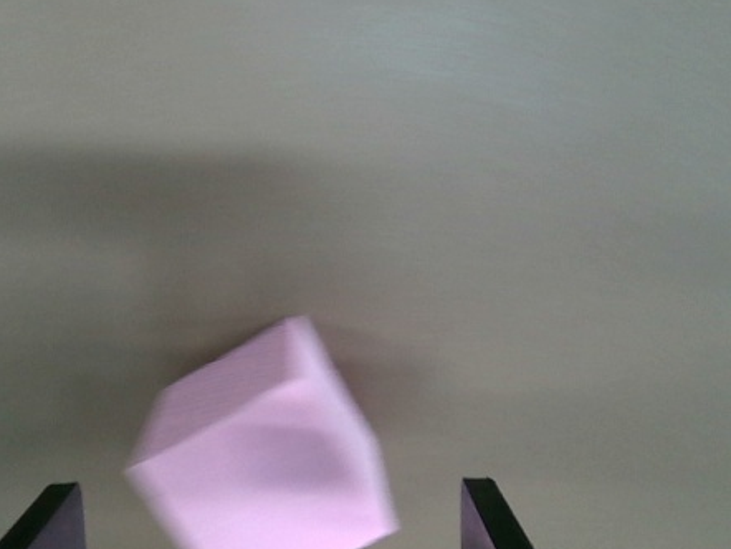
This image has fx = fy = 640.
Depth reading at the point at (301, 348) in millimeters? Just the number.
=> 223
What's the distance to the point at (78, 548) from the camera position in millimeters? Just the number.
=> 144
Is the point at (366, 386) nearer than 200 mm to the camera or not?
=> No.
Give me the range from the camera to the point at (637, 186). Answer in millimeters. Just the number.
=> 249
